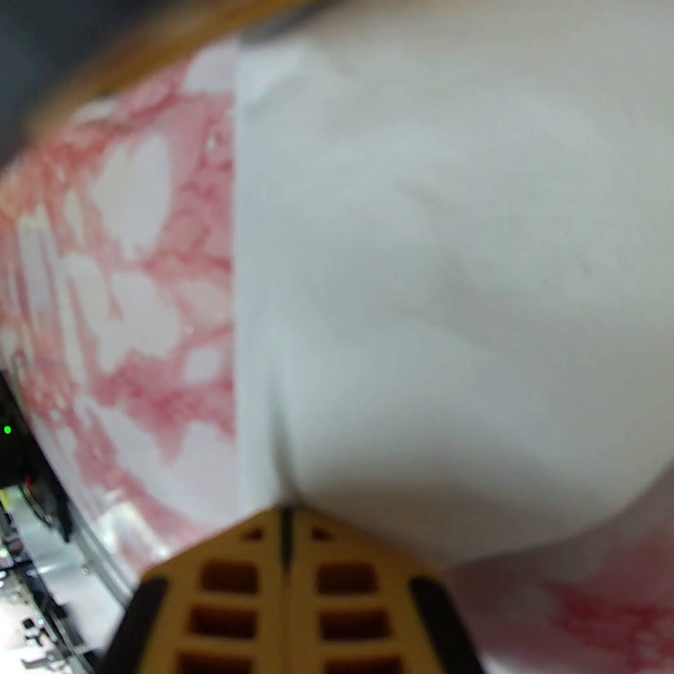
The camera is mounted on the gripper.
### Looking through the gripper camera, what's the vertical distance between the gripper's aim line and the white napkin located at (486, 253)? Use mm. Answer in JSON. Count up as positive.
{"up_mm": 64}

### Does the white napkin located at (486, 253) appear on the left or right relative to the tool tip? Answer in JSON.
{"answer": "right"}

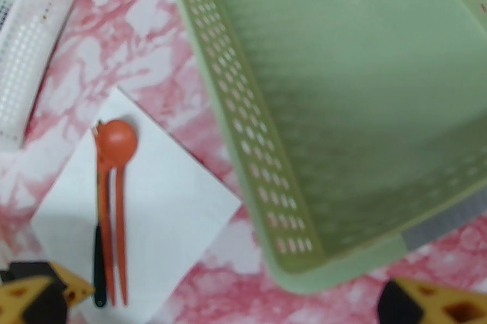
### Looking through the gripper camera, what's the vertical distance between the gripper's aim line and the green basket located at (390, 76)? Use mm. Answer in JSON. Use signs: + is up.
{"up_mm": 8}

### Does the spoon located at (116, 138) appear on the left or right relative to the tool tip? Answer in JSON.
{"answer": "left"}

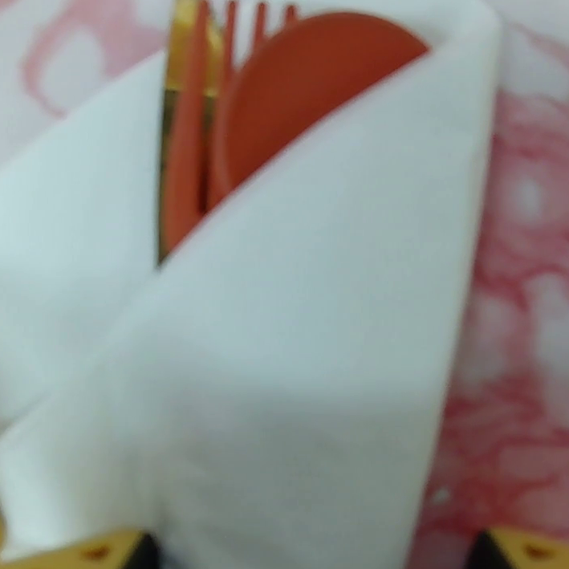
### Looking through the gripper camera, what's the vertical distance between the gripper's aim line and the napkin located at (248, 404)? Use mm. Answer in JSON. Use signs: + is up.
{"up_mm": 31}

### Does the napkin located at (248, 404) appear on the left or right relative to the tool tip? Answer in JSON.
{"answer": "left"}

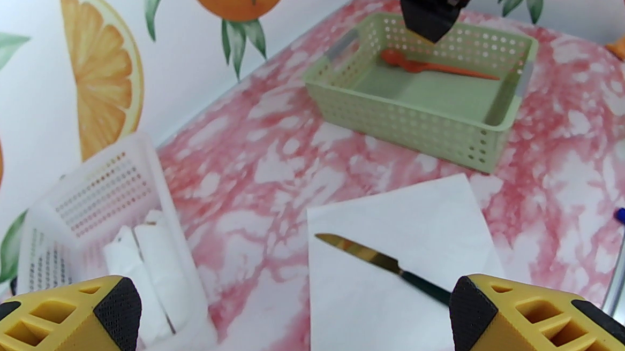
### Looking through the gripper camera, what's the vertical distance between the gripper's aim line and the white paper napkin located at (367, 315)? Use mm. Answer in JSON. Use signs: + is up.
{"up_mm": -224}

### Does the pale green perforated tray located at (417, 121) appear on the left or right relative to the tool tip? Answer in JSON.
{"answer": "right"}

